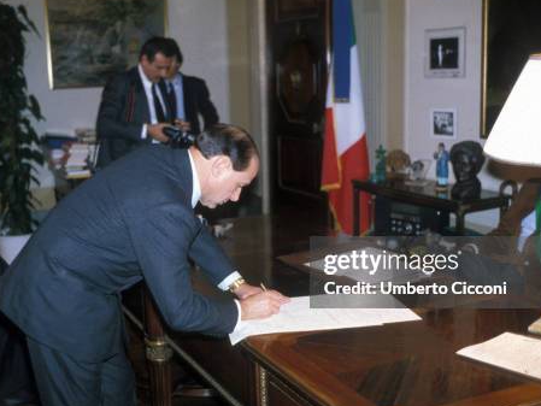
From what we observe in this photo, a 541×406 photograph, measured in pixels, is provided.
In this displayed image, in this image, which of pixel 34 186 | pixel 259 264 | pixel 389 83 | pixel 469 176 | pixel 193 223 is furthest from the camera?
pixel 34 186

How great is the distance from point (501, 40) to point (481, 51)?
6.2 inches

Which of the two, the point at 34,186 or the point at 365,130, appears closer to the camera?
the point at 365,130

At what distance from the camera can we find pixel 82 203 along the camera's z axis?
6.22 feet

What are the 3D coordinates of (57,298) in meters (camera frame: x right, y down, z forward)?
(-0.58, 0.26, 1.88)

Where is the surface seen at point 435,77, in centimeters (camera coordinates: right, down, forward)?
(108, -82, 455)

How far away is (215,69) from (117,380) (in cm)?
498

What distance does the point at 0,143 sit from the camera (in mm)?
5209

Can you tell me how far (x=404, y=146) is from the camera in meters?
4.91

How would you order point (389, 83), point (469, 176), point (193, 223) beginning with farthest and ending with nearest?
point (389, 83)
point (469, 176)
point (193, 223)

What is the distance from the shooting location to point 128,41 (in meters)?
6.33

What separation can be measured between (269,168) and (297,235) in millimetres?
3738

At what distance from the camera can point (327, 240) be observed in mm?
2634

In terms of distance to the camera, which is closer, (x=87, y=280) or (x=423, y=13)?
(x=87, y=280)

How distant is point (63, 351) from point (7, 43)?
3.80 metres

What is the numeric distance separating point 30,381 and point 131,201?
1.81m

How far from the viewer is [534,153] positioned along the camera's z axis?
1.64 meters

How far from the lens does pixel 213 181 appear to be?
72.8 inches

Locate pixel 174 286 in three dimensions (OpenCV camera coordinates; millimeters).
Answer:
(-236, 204, 1691)

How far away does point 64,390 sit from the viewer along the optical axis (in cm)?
198

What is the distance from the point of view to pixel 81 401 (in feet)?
6.59

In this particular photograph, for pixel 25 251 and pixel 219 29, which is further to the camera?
pixel 219 29

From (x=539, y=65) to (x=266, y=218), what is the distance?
1.70 meters
